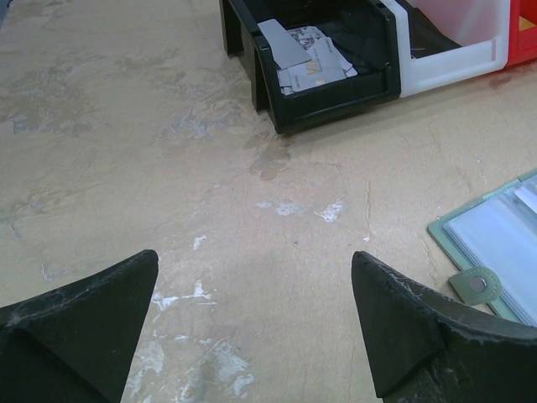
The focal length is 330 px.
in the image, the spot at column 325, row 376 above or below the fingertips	below
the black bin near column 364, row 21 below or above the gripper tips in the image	above
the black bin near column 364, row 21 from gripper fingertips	0.26m
